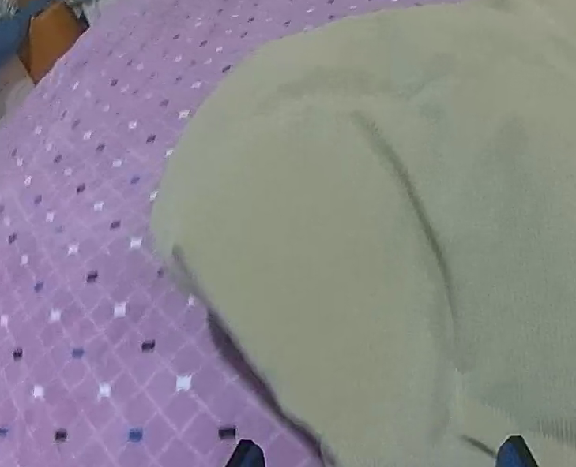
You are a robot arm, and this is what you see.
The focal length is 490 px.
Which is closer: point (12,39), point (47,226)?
Point (47,226) is nearer.
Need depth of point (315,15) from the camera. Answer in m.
Depth: 0.518 m.
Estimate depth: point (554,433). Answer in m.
Maybe 0.117 m.
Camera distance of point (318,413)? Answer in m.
Close to 0.137 m.
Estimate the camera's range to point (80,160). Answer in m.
0.426 m, roughly.
